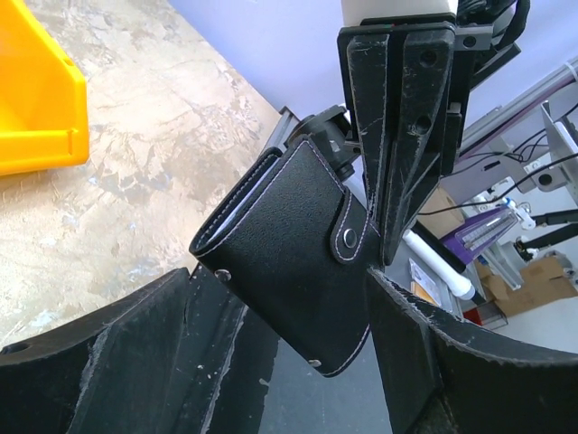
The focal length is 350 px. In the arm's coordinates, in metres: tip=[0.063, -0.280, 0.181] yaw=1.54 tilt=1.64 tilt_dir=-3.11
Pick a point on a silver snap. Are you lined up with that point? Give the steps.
Silver snap: at (349, 237)
Going straight down, the gripper lands at: (268, 283)
Error right in the image ≈ 0.030 m
Error up in the image ≈ 0.030 m
Image right, in the arm's axes = (cos(yaw), sin(yaw)) = (cos(1.54), sin(1.54)) = (0.031, 1.000)
Image up, in the arm's axes = (-sin(yaw), cos(yaw)) = (-1.000, 0.031)
Move = error right × image right + error up × image up = 0.030 × (0.031, 1.000) + 0.030 × (-1.000, 0.031) = (-0.029, 0.031) m
Goal = tip + move = (0.063, -0.280) + (-0.029, 0.031) = (0.034, -0.249) m
Distance to move = √((-0.029)² + 0.031²) = 0.042 m
Lined up (within 0.02 m)? 0.042 ≥ 0.02, so no
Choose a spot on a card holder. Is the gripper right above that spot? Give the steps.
Card holder: at (287, 241)
Going straight down, the gripper lands at: (268, 283)
Error right in the image ≈ 0.000 m
Error up in the image ≈ 0.015 m
Image right, in the arm's axes = (cos(yaw), sin(yaw)) = (cos(1.54), sin(1.54)) = (0.031, 1.000)
Image up, in the arm's axes = (-sin(yaw), cos(yaw)) = (-1.000, 0.031)
Move = error right × image right + error up × image up = 0.000 × (0.031, 1.000) + 0.015 × (-1.000, 0.031) = (-0.015, 0.000) m
Goal = tip + move = (0.063, -0.280) + (-0.015, 0.000) = (0.048, -0.280) m
Distance to move = √((-0.015)² + 0.000²) = 0.015 m
Lined up (within 0.02 m)? 0.015 < 0.02, so yes
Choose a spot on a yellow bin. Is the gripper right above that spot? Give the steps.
Yellow bin: at (42, 86)
Going straight down, the gripper lands at: (268, 283)
Error right in the image ≈ -0.147 m
Error up in the image ≈ 0.182 m
Image right, in the arm's axes = (cos(yaw), sin(yaw)) = (cos(1.54), sin(1.54)) = (0.031, 1.000)
Image up, in the arm's axes = (-sin(yaw), cos(yaw)) = (-1.000, 0.031)
Move = error right × image right + error up × image up = -0.147 × (0.031, 1.000) + 0.182 × (-1.000, 0.031) = (-0.187, -0.141) m
Goal = tip + move = (0.063, -0.280) + (-0.187, -0.141) = (-0.124, -0.421) m
Distance to move = √((-0.187)² + (-0.141)²) = 0.234 m
Lined up (within 0.02 m)? 0.234 ≥ 0.02, so no
